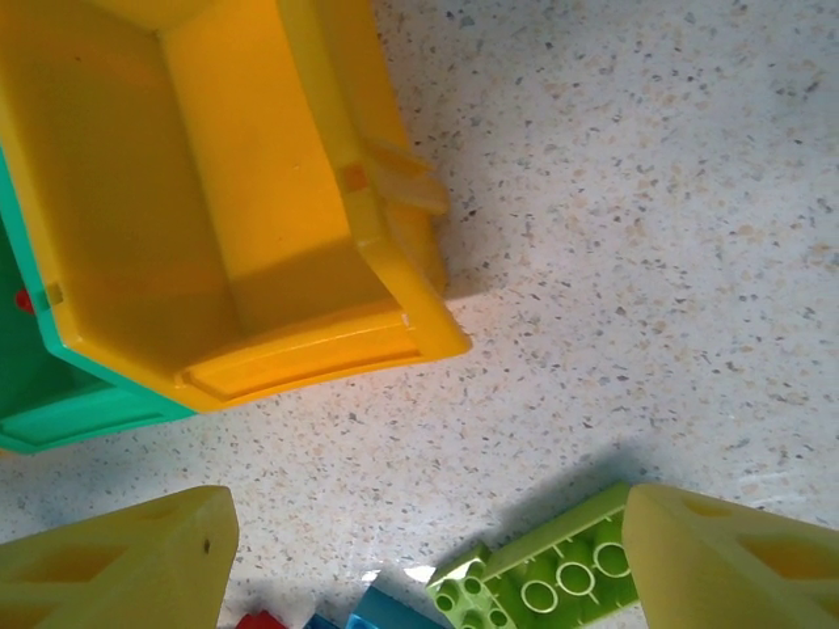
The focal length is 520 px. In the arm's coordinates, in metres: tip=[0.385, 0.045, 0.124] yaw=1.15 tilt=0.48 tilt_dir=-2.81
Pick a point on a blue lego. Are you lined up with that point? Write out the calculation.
Blue lego: at (376, 608)
Spot straight below the gripper: (526, 376)
Offset right in the image ≈ -0.063 m
Offset up in the image ≈ -0.109 m
Image right, in the arm's axes = (cos(yaw), sin(yaw)) = (cos(1.15), sin(1.15)) = (0.408, 0.913)
Image up, in the arm's axes = (-sin(yaw), cos(yaw)) = (-0.913, 0.408)
Move = offset right · image right + offset up · image up = -0.063 · (0.408, 0.913) + (-0.109) · (-0.913, 0.408) = (0.074, -0.102) m
Goal = tip + move = (0.385, 0.045) + (0.074, -0.102) = (0.459, -0.057) m
Distance to move = √(0.074² + (-0.102)²) = 0.126 m
Lined up (within 0.02 m)? 0.126 ≥ 0.02, so no
